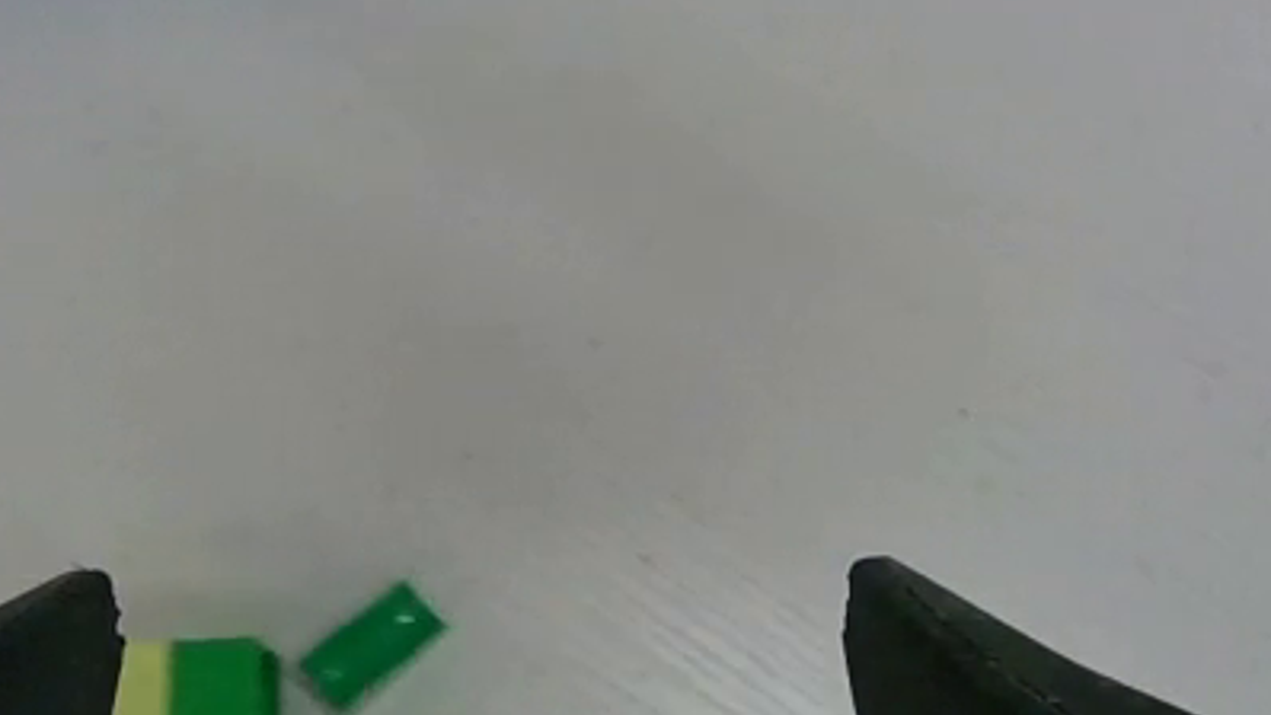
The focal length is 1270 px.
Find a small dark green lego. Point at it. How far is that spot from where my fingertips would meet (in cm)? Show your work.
Where the fingertips would meet: pixel (479, 594), depth: about 14.9 cm
Small dark green lego: pixel (372, 646), depth: about 29.0 cm
Forward = object depth - fingertip depth = 29.0 - 14.9 = 14.1 cm
Right of the fingertips: about -3.0 cm
Down from the fingertips: about 3.0 cm
Total distance = sqrt(forward^2 + right^2 + down^2) = sqrt(14.1^2 + (-3.0)^2 + 3.0^2) = 14.7 cm
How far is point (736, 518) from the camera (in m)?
0.31
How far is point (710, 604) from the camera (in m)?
0.31
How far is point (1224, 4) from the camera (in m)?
0.36
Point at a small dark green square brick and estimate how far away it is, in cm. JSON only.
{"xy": [221, 694], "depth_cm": 26.8}
